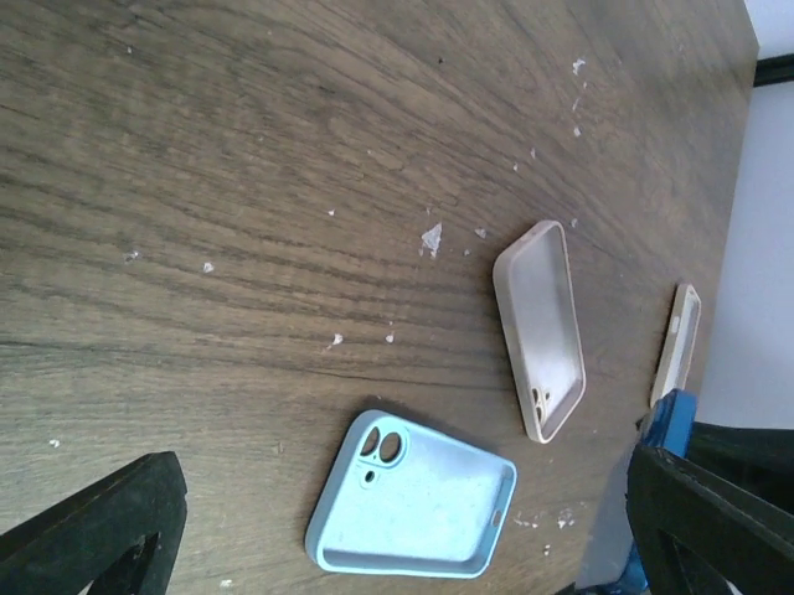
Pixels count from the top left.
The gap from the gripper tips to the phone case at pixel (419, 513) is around 0.20 m.
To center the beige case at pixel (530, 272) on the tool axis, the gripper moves 0.09 m to the right and 0.05 m down.
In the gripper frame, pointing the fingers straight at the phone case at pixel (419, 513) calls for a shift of 0.01 m to the right and 0.15 m down.
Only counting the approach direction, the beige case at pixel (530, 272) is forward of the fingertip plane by 0.24 m.
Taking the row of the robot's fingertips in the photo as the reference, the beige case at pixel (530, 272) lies above it.
